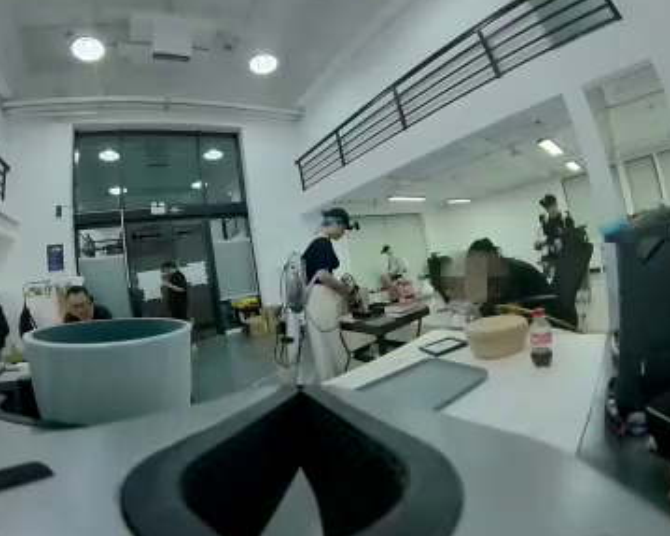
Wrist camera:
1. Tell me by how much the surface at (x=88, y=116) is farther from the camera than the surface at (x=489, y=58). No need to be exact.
About 111 centimetres
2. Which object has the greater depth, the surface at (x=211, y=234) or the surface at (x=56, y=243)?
The surface at (x=211, y=234)
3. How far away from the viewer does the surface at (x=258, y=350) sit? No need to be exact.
About 426 centimetres
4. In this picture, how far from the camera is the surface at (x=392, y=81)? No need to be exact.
About 396 centimetres
